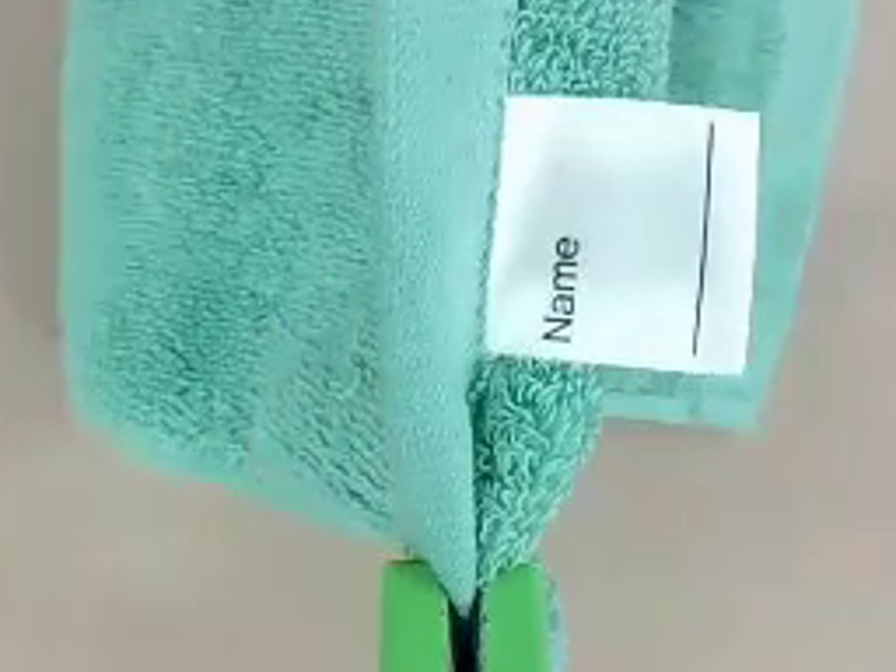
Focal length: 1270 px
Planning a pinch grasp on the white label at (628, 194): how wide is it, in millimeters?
It's about 29 mm across.
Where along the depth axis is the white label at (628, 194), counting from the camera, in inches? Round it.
Somewhere near 5 in.
